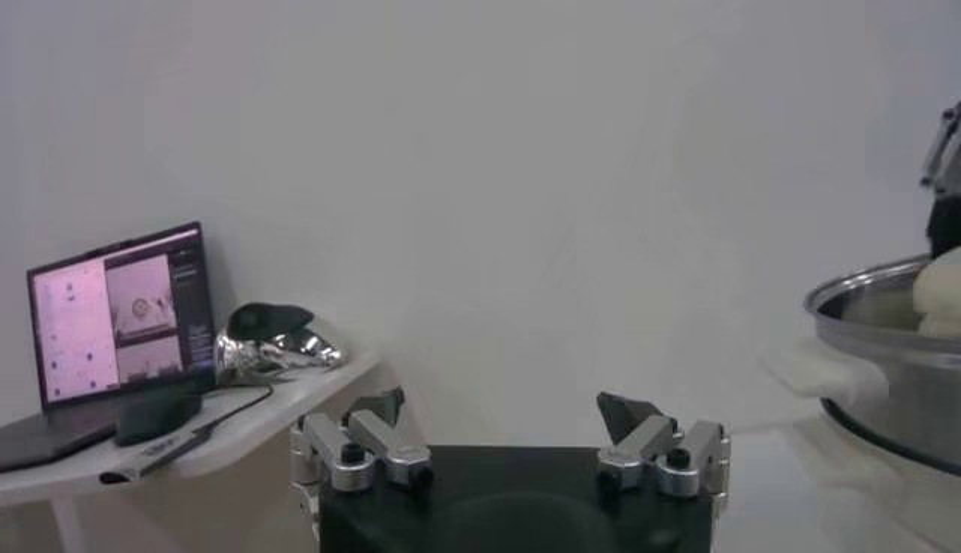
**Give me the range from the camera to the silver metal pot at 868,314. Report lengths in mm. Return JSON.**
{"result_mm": 388}

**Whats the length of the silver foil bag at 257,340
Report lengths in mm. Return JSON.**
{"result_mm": 169}

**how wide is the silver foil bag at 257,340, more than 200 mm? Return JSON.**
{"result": false}

